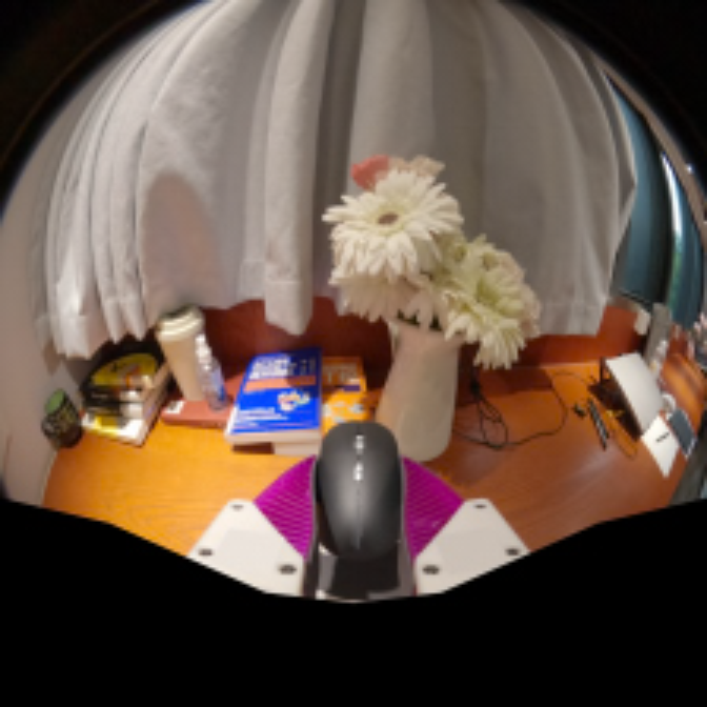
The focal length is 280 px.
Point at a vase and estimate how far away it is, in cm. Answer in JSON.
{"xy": [418, 399], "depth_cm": 34.6}
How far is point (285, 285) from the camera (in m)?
0.309
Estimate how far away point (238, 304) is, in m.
0.479
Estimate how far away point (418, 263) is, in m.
0.196
